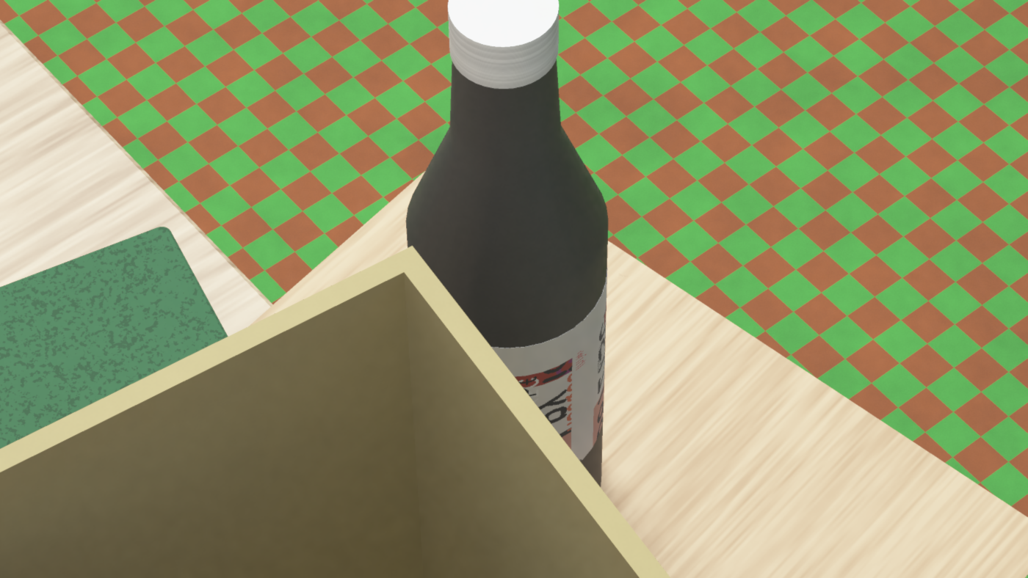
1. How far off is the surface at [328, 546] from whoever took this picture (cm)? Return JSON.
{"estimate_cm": 89.0}
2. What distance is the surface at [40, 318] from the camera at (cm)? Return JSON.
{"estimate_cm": 96.3}
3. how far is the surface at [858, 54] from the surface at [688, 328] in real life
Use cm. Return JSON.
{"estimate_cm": 107.2}
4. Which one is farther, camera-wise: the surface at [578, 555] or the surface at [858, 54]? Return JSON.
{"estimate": "surface at [858, 54]"}
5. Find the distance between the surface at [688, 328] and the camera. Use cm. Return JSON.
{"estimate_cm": 100.7}
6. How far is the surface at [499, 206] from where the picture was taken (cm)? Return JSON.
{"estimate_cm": 82.5}
